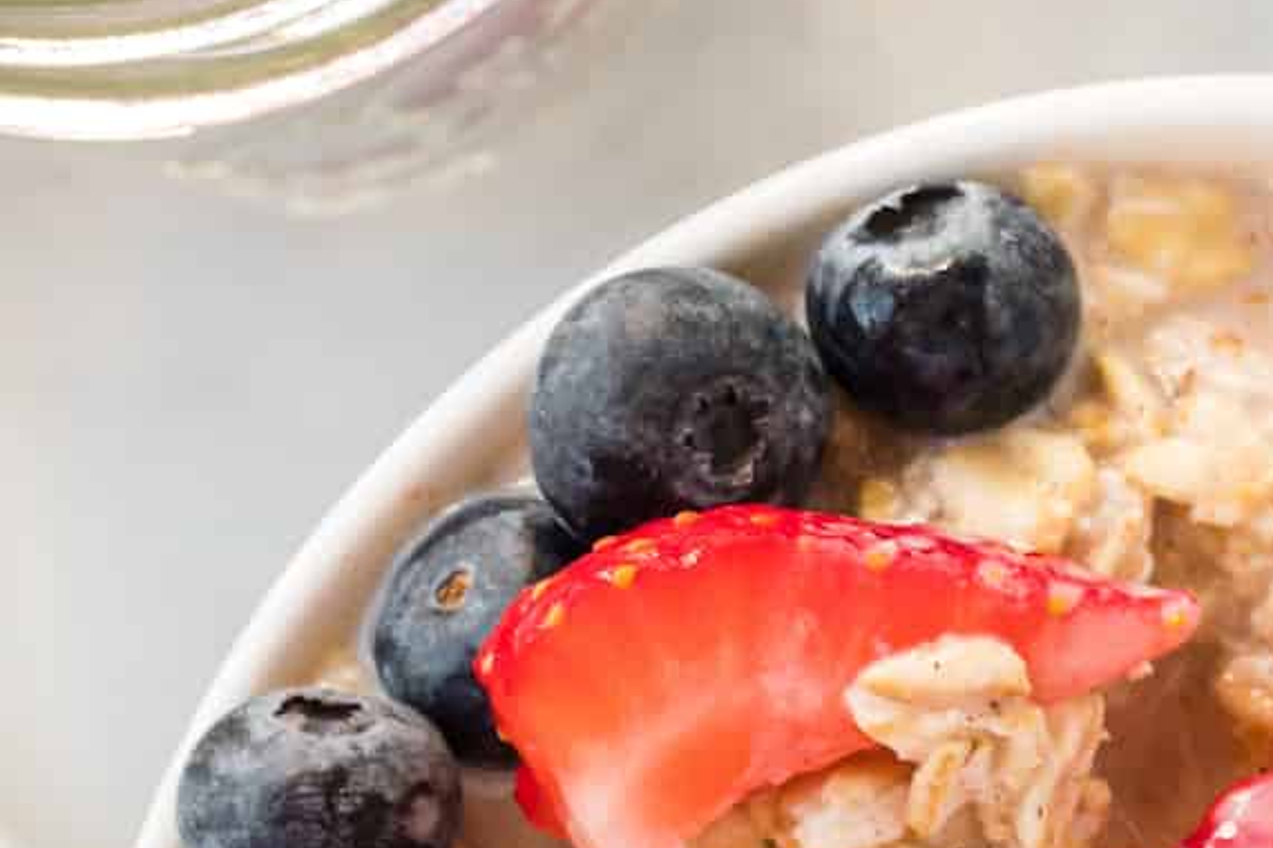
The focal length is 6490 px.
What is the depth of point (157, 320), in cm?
43.5
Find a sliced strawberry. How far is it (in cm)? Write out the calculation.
Pixel: (764, 663)
Endpoints: (499, 719), (1191, 599)
Size in the image = sqrt((1191 - 499)^2 + (719 - 599)^2) = 702 px
Actual size: about 3.8 cm
Distance from the camera = focal length * actual size / size in the image = 6490 * 3.8 / 702 = 35.1 cm
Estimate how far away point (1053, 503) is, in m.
0.366
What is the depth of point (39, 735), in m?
0.436
